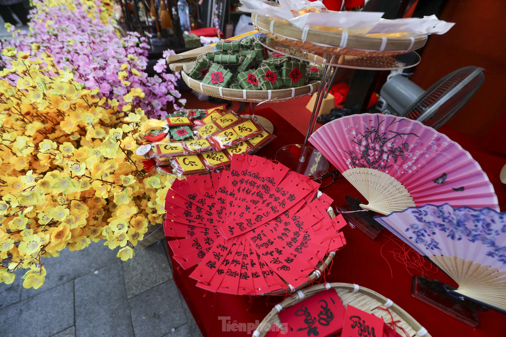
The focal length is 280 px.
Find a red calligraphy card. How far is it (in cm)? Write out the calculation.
Location: (233, 273)
Endpoints: (226, 293), (242, 242)
Size in pixels = √((242 - 226)² + (293 - 242)²) = 53 px
True size ≈ 8.6 cm
Distance = focal length · true size / size in pixels = 280 · 8.6 / 53 = 45.4 cm
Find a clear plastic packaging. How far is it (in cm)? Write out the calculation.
Location: (188, 165)
Endpoints: (171, 164), (205, 165)
Size in pixels = √((205 - 171)² + (165 - 164)²) = 34 px
True size ≈ 7.9 cm
Distance = focal length · true size / size in pixels = 280 · 7.9 / 34 = 65.1 cm
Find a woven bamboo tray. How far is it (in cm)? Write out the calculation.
Location: (348, 298)
Endpoints: (275, 306), (425, 330)
Size in pixels = √((425 - 275)² + (330 - 306)²) = 152 px
True size ≈ 24.6 cm
Distance = focal length · true size / size in pixels = 280 · 24.6 / 152 = 45.3 cm
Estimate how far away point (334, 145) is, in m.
0.56
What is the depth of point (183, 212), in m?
0.54
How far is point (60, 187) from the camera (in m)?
0.51
